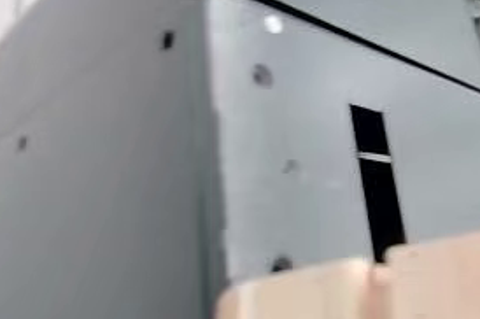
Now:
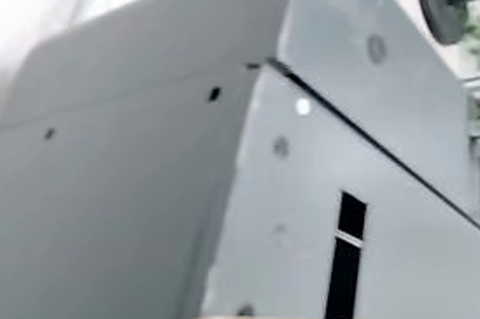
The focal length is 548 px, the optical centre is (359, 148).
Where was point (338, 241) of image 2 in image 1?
[362, 161]
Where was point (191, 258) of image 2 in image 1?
[200, 225]
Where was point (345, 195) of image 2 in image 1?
[355, 108]
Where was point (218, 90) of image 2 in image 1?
[171, 34]
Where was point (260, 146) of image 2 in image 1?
[237, 82]
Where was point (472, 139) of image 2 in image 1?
[475, 20]
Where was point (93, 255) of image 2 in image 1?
[102, 253]
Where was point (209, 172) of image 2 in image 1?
[190, 126]
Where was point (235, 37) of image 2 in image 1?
out of view
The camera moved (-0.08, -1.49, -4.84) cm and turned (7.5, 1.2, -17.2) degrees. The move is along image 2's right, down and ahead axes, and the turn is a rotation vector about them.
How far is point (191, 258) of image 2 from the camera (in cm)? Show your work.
Match in image 1: (200, 225)
Lens distortion: small
Corrected for the turn = (200, 225) rotated by (-7.5, -1.2, 17.2) degrees = (157, 245)
Shift in x = 157 - 191 = -34 px
Pixels from centre = 157 - 359 = -202 px
Depth = (focal length * move right - pixels from centre * move ahead) / shift = (548 * (-0.08) - (-202) * (-4.84)) / (-34) = (-43.84 - 977.68) / (-34) = -1021.52 / (-34) = 30.0 cm
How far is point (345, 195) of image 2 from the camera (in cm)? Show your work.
Match in image 1: (355, 108)
Lens distortion: small
Corrected for the turn = (355, 108) rotated by (-7.5, -1.2, 17.2) degrees = (345, 178)
Shift in y = 178 - 195 = -17 px
Pixels from centre = 178 - 148 = 30 px
Depth = (focal length * move down - pixels from centre * move ahead) / shift = (548 * (-1.49) - 30 * (-4.84)) / (-17) = (-816.52 - (-145.2)) / (-17) = -671.32 / (-17) = 39.5 cm
